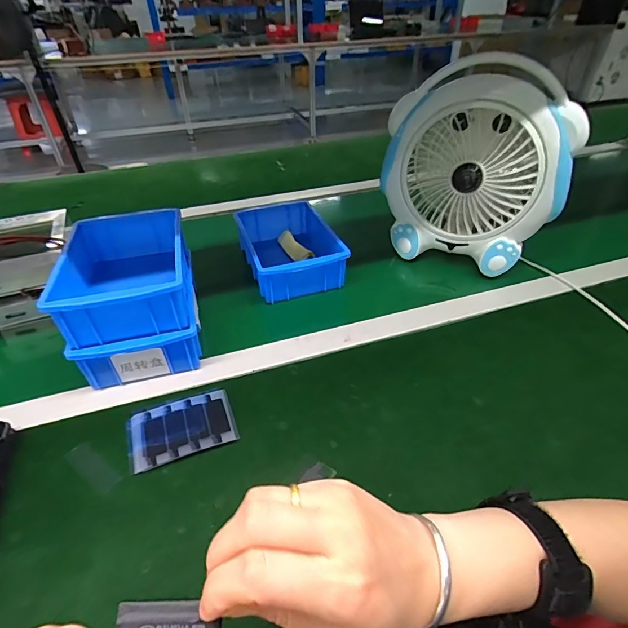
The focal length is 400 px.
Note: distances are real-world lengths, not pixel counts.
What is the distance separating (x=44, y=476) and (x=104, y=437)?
59 millimetres

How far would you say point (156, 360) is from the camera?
459mm

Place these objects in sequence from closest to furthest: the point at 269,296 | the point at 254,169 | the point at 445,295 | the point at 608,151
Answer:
the point at 269,296
the point at 445,295
the point at 254,169
the point at 608,151

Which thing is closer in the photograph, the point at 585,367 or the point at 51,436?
the point at 51,436

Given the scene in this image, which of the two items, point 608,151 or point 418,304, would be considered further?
point 608,151

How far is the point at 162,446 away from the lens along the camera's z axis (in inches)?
15.59

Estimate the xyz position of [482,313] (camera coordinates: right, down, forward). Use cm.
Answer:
(23.9, -0.1, 57.1)

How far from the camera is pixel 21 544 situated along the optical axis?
33.1 centimetres

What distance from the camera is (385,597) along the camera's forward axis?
17.0cm

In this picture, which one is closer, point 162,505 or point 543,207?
point 162,505

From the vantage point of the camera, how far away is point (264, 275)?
1.831 feet

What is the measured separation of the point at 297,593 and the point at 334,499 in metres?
0.04

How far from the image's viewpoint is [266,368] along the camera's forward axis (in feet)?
1.60

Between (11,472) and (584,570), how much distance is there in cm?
46.6

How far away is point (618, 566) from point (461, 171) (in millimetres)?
498

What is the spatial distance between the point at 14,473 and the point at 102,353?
13.2 cm

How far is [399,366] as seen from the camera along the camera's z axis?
1.618 ft

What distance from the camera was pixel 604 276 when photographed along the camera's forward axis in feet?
2.94

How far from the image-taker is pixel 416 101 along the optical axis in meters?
0.59

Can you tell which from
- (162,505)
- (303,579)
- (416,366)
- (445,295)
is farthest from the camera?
(445,295)

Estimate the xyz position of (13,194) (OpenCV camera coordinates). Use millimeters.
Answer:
(-684, -271, 913)

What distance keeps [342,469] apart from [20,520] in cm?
28.4

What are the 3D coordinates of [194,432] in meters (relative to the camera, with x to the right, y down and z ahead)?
(-0.121, 0.120, 0.407)
